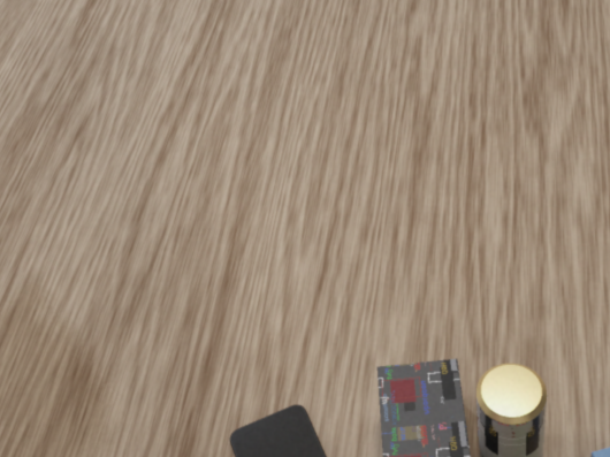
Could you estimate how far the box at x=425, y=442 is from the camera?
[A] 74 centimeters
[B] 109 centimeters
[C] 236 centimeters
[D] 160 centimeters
A

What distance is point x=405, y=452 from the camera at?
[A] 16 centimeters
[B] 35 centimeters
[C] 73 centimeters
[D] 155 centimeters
C

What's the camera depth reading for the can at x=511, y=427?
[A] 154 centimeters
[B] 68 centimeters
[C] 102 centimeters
B

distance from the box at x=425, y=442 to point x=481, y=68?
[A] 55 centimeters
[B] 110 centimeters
A

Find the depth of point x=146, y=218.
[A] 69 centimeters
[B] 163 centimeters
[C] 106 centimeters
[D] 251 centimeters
C

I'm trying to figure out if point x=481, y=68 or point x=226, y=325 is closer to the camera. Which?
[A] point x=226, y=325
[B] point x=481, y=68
A

